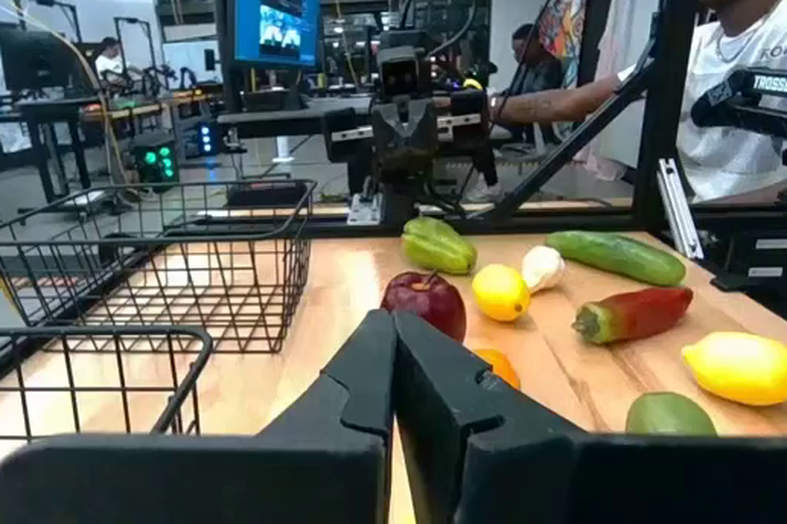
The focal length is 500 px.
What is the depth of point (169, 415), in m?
0.186
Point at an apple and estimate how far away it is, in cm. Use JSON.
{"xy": [420, 294], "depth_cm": 38.2}
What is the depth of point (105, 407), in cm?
39.2
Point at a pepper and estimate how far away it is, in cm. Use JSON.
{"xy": [637, 316], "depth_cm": 43.8}
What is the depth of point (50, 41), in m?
4.220
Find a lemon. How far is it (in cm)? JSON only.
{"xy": [745, 364], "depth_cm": 34.1}
